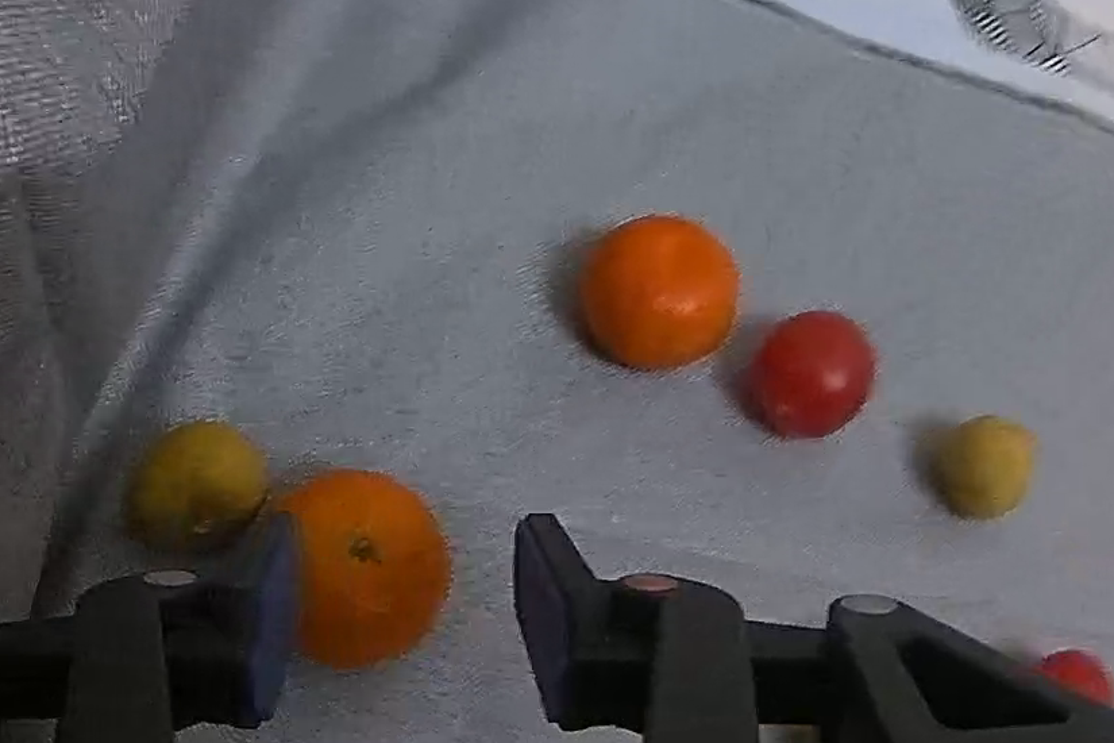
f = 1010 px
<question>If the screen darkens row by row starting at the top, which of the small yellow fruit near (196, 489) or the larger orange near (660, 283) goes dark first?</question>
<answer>The larger orange.</answer>
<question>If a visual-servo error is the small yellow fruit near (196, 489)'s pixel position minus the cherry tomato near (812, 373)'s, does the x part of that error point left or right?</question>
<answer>Left.</answer>
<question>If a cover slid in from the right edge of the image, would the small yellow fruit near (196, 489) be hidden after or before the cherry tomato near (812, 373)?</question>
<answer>After.</answer>
